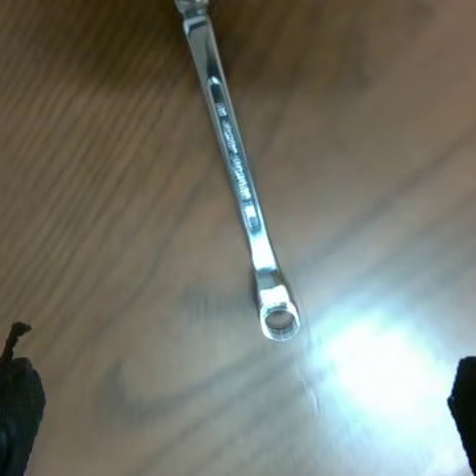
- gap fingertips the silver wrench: 4.5 inches.
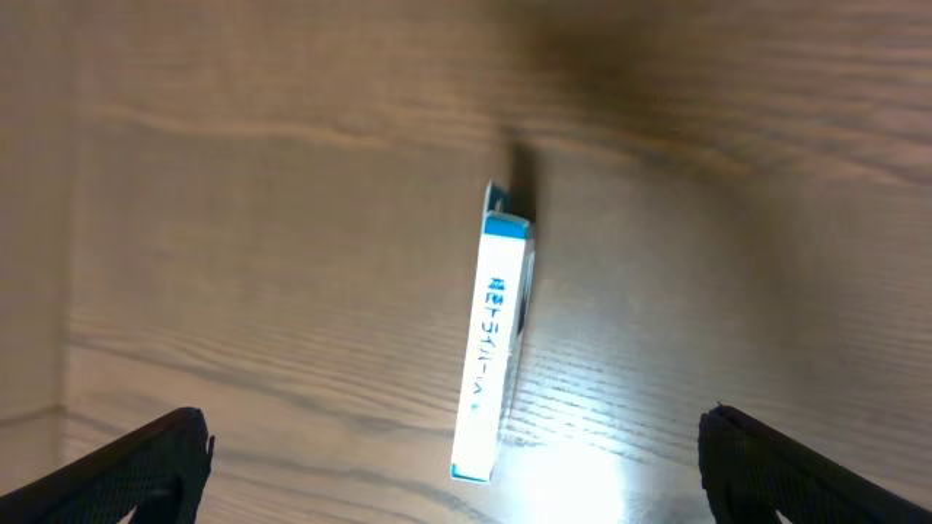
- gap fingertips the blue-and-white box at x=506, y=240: 5.5 inches.
